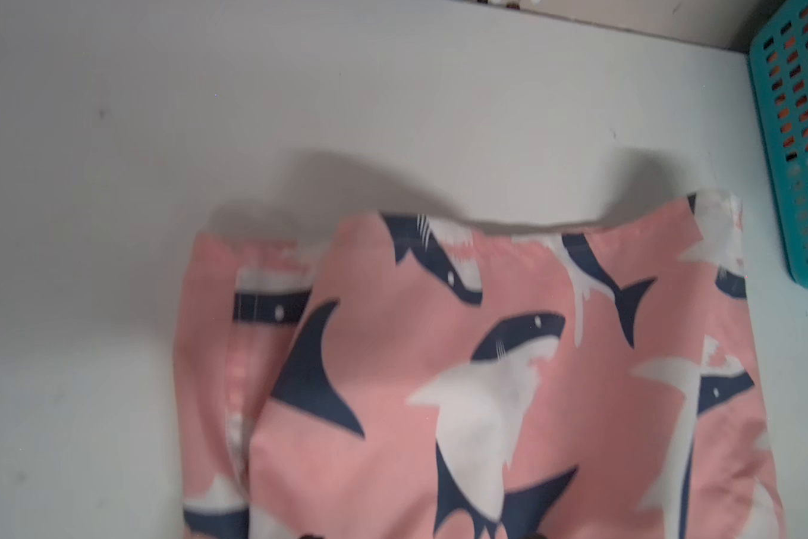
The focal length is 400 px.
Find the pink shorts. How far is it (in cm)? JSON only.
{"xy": [440, 388], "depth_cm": 17.2}
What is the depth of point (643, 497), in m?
0.181
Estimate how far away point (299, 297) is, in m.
0.178
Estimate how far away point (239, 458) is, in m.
0.157
